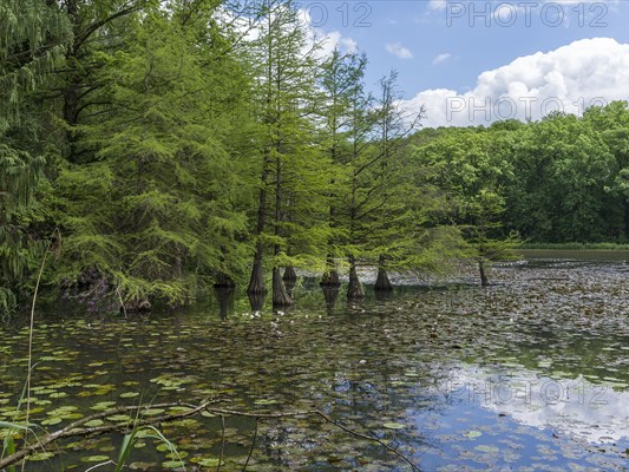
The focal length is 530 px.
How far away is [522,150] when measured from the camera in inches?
2282

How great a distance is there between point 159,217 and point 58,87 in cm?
483

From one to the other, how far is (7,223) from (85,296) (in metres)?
4.79

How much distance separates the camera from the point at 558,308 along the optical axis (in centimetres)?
1343

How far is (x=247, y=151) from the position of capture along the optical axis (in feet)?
51.4

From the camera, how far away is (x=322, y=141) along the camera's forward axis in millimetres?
16623

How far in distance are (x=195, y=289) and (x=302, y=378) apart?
835cm

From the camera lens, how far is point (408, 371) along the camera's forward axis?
7.14 meters

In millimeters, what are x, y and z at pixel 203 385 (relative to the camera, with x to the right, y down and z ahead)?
(-1321, 1780, 6299)

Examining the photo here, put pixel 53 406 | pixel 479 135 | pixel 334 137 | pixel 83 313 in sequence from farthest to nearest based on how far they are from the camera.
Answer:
pixel 479 135, pixel 334 137, pixel 83 313, pixel 53 406

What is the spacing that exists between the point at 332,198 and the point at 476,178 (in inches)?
1439

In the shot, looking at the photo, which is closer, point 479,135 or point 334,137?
point 334,137

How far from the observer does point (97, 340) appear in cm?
940

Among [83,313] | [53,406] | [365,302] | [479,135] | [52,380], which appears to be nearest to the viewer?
[53,406]

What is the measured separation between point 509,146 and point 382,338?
54780 millimetres

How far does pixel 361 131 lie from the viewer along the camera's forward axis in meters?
19.8

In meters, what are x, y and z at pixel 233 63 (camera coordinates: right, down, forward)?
(-2.60, -5.52, 16.84)

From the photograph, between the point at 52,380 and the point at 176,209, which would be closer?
the point at 52,380

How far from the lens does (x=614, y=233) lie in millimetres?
54741

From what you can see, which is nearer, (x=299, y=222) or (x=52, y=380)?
(x=52, y=380)

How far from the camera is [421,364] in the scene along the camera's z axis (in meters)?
7.59

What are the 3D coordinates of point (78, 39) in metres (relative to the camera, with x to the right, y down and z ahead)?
(-6.43, -5.36, 14.48)

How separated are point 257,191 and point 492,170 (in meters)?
41.4
